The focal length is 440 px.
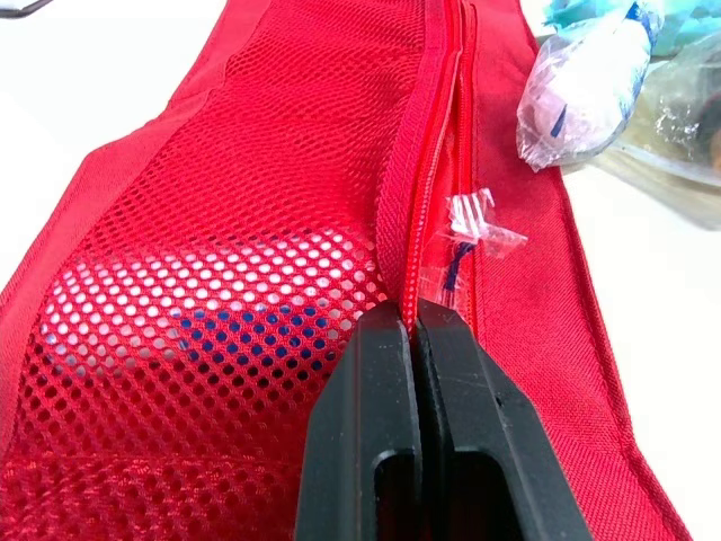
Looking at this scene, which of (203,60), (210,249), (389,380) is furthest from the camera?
(203,60)

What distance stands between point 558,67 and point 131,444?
0.530ft

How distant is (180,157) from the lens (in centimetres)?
14.6

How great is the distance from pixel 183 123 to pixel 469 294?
0.121m

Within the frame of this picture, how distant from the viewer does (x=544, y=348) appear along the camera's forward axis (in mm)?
116

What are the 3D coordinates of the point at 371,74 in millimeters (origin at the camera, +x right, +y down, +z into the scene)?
(4, -73, 165)

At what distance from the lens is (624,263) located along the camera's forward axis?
13.2 centimetres

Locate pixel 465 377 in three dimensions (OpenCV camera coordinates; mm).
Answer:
(15, 15, 64)

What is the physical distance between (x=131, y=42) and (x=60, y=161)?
0.115 meters

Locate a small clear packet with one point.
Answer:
(479, 220)

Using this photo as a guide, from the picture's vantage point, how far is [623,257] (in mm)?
133

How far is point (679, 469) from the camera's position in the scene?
95 millimetres

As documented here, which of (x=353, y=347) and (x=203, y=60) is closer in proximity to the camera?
(x=353, y=347)

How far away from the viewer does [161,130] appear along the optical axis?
0.165 m

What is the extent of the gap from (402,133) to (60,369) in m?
0.109

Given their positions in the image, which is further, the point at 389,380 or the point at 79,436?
the point at 79,436

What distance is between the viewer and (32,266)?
13.0cm

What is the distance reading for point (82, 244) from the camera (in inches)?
5.02
